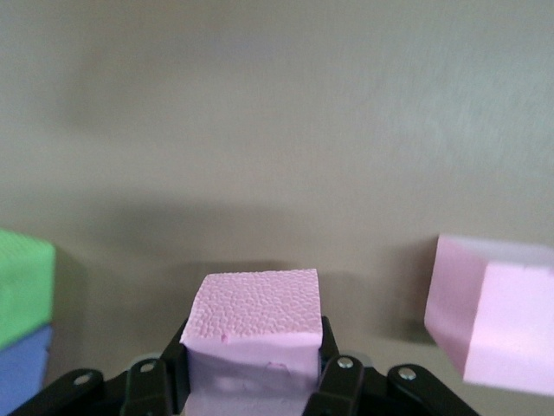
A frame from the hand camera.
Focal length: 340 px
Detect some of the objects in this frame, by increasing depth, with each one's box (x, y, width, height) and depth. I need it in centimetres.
1. green foam block: [0, 230, 55, 119], 21.1 cm
2. blue foam block: [0, 326, 52, 90], 22.2 cm

